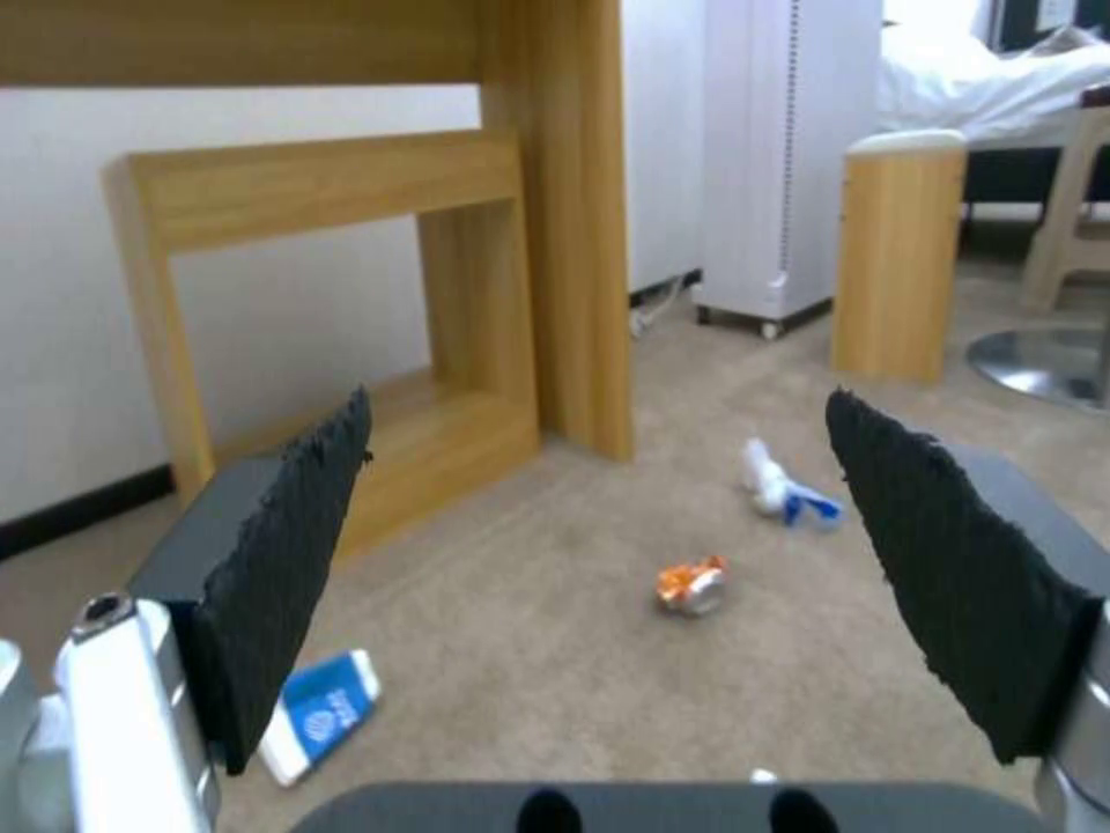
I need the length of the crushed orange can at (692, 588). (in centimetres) 8.2 cm
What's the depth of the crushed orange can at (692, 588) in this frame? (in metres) 0.704 m
